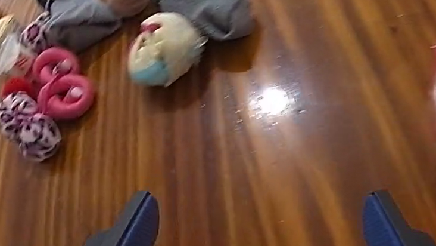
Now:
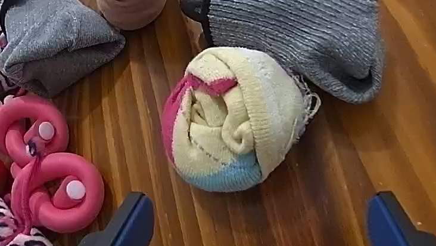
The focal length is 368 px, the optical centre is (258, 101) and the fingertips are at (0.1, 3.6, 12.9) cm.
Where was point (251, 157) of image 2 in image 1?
[162, 61]
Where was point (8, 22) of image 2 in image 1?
[53, 7]
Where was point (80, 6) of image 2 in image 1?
[97, 1]
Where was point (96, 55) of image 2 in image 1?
[103, 29]
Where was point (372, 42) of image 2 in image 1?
[229, 7]
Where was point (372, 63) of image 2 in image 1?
[229, 17]
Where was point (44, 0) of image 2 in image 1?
out of view
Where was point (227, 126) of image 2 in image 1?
[152, 45]
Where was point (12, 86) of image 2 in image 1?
[49, 45]
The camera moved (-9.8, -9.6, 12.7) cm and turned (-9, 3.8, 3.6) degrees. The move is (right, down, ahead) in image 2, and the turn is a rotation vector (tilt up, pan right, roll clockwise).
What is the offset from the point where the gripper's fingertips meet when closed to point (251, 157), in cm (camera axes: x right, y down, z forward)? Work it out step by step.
Match in image 1: (162, 61)
Lens distortion: small
With the camera's turn undone = (162, 61) rotated by (9, -3.8, -3.6) degrees = (128, 7)
Parallax in y = 7 - 157 = -150 px
Pixels from centre = 7 - 101 = -94 px
Depth = (focal length * move down - pixels from centre * move ahead) / parallax = (368 * (-9.6) - (-94) * 12.7) / (-150) = (-3532.8 - (-1193.8)) / (-150) = -2339 / (-150) = 15.6 cm
Right of the camera = (x - centre x) * depth / focal length = (251 - 258) * 15.6 / 368 = -0.3 cm
Down from the camera = (y - centre y) * depth / focal length = (157 - 101) * 15.6 / 368 = 2.4 cm
Offset = (right, down, depth) - fingertips = (-0.3, 2.4, 15.6) - (0.1, 3.6, 12.9) = (-0.4, -1.2, 2.7) cm
Between the fingers? no
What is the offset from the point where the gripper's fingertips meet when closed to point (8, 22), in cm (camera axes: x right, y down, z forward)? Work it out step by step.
Match in image 1: (53, 7)
Lens distortion: too large to triangulate
Depth by eye ≈ 21.6 cm
Right of the camera ≈ -18.1 cm
Down from the camera ≈ -5.7 cm
Offset = (right, down, depth) - fingertips = (-18.1, -5.7, 21.6) - (0.1, 3.6, 12.9) = (-18.2, -9.3, 8.7) cm
Between the fingers? no
